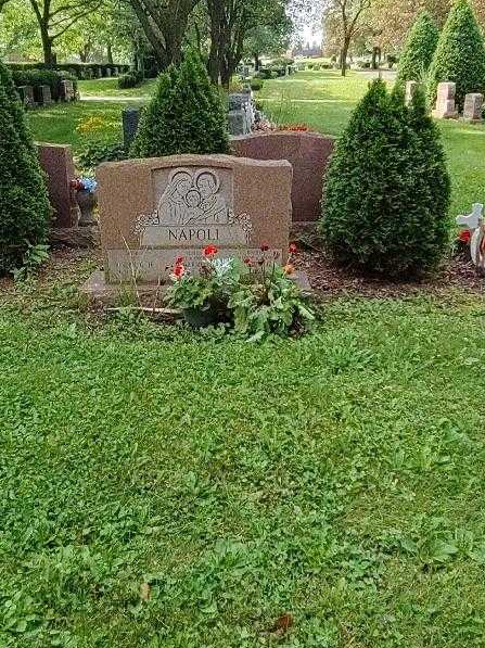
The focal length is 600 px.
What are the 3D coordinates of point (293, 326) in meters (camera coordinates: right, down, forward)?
(0.37, 0.01, 4.45)

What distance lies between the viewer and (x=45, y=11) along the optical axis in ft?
77.9

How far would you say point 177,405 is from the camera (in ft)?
11.2

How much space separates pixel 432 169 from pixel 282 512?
3.67 m

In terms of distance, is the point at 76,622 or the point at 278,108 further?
the point at 278,108

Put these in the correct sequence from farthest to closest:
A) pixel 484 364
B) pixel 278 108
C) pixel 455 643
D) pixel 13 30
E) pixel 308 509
1. pixel 13 30
2. pixel 278 108
3. pixel 484 364
4. pixel 308 509
5. pixel 455 643

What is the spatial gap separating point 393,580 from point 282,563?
0.43m

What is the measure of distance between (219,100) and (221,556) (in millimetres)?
6094

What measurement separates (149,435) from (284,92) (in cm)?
2560

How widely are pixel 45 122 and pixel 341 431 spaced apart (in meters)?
15.5

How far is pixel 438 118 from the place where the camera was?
17095 mm

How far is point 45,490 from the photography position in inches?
110

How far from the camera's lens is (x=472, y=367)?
12.7 ft

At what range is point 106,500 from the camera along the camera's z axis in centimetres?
276

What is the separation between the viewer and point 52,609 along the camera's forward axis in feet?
7.35

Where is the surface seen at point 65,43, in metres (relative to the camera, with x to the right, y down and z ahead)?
(-10.83, -17.15, 35.95)

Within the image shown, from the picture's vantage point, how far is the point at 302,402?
346 centimetres

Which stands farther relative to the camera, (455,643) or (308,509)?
(308,509)

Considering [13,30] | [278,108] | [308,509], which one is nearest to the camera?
[308,509]

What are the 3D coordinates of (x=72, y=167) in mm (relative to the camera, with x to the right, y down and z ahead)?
(-1934, -1775, 6706)

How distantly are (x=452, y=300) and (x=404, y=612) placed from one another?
335cm

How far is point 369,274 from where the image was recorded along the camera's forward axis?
18.4ft

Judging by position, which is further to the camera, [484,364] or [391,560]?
[484,364]
